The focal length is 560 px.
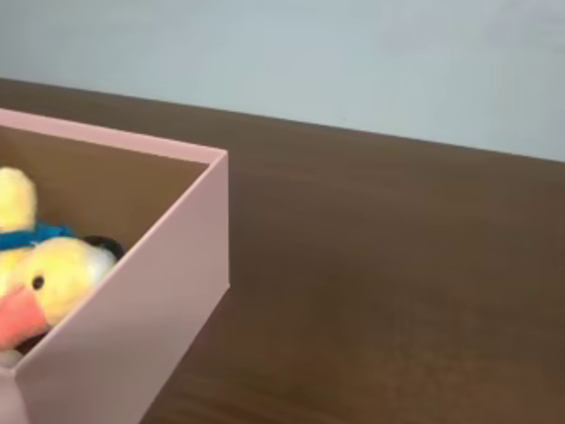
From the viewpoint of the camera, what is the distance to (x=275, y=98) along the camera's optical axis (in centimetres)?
64.3

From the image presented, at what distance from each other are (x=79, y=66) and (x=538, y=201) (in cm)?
54.6

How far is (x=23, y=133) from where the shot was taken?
368 millimetres

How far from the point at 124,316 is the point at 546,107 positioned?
48.9 centimetres

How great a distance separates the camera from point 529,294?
0.399m

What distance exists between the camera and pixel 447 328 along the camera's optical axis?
0.365 meters

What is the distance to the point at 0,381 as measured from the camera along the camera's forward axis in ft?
0.606

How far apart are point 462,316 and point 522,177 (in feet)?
0.779

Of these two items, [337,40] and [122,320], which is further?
[337,40]

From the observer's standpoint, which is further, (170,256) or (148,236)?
(170,256)

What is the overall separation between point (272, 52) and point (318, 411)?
0.425 metres

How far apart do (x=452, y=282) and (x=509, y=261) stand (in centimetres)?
5.8

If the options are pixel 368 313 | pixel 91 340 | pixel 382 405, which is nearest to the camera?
pixel 91 340

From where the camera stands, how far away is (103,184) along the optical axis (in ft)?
1.218

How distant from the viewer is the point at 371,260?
0.424m

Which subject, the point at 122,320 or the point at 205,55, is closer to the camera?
the point at 122,320

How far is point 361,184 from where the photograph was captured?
0.525 m

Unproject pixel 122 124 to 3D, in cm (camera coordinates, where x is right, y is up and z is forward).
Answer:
(-17.9, 9.8, 61.6)

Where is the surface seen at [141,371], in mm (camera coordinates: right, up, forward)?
(-71, -81, 278)

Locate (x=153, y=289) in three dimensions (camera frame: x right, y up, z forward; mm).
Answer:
(-64, -38, 272)

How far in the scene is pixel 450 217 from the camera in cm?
48.4

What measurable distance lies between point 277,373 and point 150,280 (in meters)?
0.103

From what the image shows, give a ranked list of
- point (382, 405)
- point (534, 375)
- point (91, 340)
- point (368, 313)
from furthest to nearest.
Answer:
1. point (368, 313)
2. point (534, 375)
3. point (382, 405)
4. point (91, 340)
